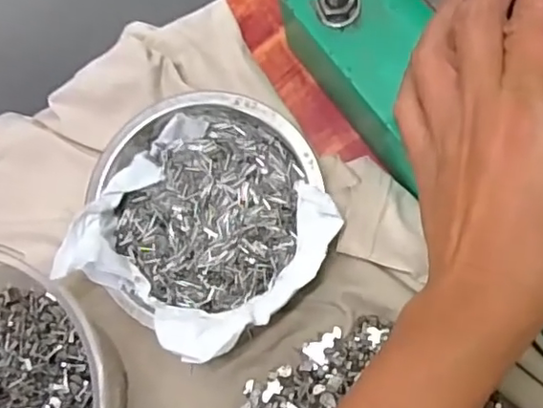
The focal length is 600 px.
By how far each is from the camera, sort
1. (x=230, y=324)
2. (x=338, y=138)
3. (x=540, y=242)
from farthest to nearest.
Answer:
(x=338, y=138), (x=230, y=324), (x=540, y=242)

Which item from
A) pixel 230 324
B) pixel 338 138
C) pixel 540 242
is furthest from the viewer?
pixel 338 138

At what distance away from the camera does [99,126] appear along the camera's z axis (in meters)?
0.353

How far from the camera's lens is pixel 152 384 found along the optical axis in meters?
0.315

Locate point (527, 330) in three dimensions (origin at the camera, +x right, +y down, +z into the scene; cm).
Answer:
(9.0, 4.5, 20.5)

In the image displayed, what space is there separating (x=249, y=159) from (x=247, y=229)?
0.125 feet

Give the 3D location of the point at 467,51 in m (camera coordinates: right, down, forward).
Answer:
(0.074, -0.056, 0.230)

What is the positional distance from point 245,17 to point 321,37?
0.275 feet

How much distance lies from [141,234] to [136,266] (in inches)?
0.71

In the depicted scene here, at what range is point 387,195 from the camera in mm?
301

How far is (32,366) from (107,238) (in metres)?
0.074

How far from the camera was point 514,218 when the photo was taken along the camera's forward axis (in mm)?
203

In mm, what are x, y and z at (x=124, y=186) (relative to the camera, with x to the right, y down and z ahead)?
(-77, -8, 323)

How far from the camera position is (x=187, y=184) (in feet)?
1.078

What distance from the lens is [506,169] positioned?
0.677 feet

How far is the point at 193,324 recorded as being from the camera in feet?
0.912

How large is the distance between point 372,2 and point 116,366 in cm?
22.0

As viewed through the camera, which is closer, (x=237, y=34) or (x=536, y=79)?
(x=536, y=79)

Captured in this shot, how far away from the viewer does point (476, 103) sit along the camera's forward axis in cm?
22.3

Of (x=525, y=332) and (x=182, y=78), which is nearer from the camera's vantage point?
(x=525, y=332)

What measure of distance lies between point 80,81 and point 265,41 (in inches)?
4.21

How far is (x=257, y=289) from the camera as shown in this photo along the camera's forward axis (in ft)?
1.007

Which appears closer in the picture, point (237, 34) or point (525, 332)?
point (525, 332)
